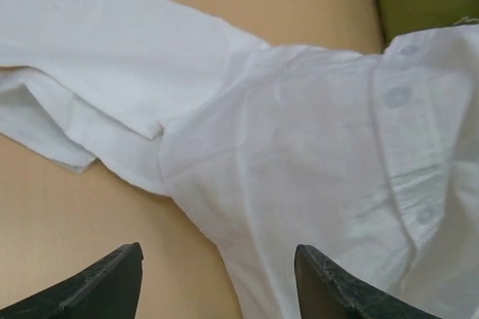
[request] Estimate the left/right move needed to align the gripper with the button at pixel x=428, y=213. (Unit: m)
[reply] Right by 0.143 m
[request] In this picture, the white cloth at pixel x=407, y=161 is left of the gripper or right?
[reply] Right
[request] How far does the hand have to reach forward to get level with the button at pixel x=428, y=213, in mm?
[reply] 91 mm
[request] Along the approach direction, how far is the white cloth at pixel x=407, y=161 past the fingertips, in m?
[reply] 0.110 m
